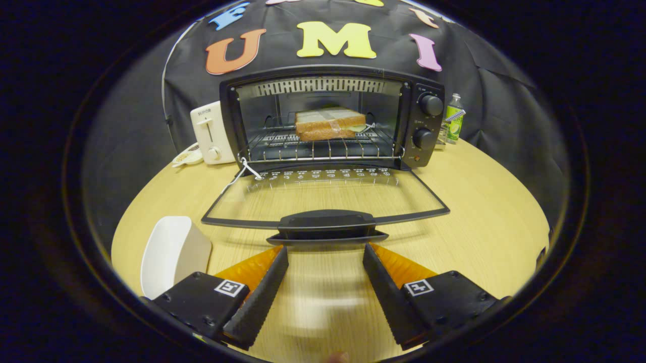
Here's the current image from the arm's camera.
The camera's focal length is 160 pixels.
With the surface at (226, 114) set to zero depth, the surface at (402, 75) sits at -2.5 centimeters.
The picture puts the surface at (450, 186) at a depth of 22.5 centimeters.
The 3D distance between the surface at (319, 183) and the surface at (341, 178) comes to 3.5 centimeters.
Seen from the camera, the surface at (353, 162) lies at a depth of 24.0 centimeters.
